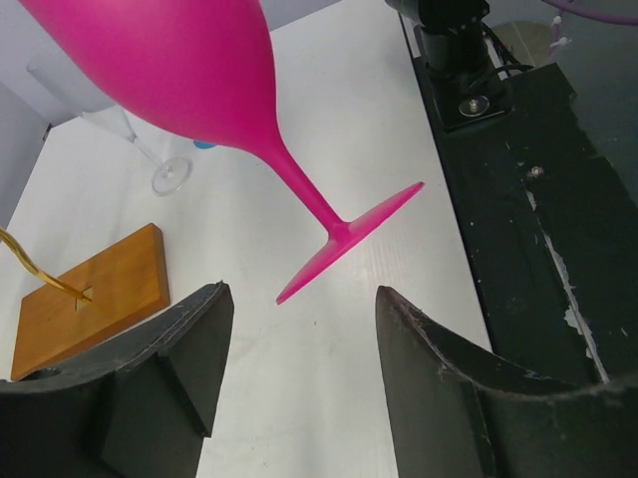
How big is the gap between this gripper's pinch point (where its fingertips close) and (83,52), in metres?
0.117

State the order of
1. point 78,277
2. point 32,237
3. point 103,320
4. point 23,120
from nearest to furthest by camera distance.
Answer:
point 103,320, point 78,277, point 32,237, point 23,120

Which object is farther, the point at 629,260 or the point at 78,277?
the point at 78,277

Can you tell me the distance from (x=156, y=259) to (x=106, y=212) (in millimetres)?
186

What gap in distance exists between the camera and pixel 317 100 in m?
0.578

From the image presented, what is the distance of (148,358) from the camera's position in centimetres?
8.1

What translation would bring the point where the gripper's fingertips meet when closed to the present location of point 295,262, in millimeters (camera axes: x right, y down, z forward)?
(-18, 6, 301)

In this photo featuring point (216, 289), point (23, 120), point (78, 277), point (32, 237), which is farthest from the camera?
point (23, 120)

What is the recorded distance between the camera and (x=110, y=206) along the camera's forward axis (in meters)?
0.635

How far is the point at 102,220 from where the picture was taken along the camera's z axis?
62.4 centimetres

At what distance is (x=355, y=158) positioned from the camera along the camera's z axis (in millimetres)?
495

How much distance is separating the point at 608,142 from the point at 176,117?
381 millimetres

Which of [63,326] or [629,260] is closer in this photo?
[629,260]

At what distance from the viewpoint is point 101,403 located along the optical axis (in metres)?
0.061

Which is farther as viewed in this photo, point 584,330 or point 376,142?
point 376,142

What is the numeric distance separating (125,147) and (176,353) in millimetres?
700

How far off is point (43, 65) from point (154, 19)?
0.399m

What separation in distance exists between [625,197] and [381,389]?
0.252m

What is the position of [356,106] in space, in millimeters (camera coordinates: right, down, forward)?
(46, -166, 542)

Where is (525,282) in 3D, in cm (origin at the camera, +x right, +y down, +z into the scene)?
(16.6, 3.5, 34.6)

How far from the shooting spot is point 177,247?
0.530 m

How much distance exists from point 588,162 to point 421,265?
171 millimetres

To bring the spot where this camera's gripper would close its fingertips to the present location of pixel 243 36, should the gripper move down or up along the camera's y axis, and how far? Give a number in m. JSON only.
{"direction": "up", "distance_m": 0.089}

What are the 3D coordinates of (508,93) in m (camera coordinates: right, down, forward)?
(0.198, -0.152, 0.452)

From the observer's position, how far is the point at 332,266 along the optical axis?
0.429 m

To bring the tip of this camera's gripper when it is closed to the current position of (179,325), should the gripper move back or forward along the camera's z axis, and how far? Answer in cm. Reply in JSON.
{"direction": "back", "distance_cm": 4.8}

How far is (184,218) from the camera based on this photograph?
1.819 feet
